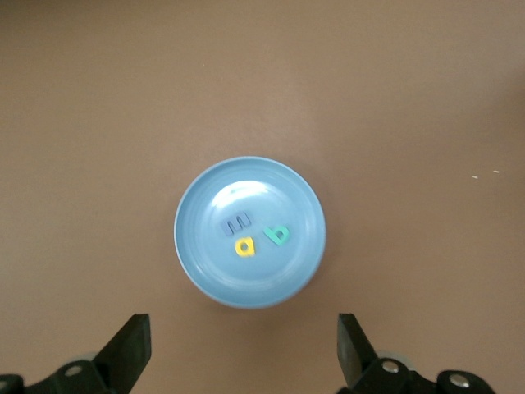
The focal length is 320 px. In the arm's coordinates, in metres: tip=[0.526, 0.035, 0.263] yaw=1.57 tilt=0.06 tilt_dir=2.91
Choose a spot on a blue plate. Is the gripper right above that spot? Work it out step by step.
Blue plate: at (250, 229)
Where the gripper would land: (255, 240)
Gap right in the picture ≈ -0.006 m
Gap up in the picture ≈ 0.016 m
Picture right, in the arm's axes = (cos(yaw), sin(yaw)) = (cos(1.57), sin(1.57)) = (0.001, 1.000)
Picture up, in the arm's axes = (-sin(yaw), cos(yaw)) = (-1.000, 0.001)
Move = gap right · picture right + gap up · picture up = -0.006 · (0.001, 1.000) + 0.016 · (-1.000, 0.001) = (-0.016, -0.006) m
Target = tip + move = (0.526, 0.035) + (-0.016, -0.006) = (0.510, 0.029) m
Distance to move = √((-0.016)² + (-0.006)²) = 0.017 m
Lined up (within 0.02 m)? 0.017 < 0.02, so yes
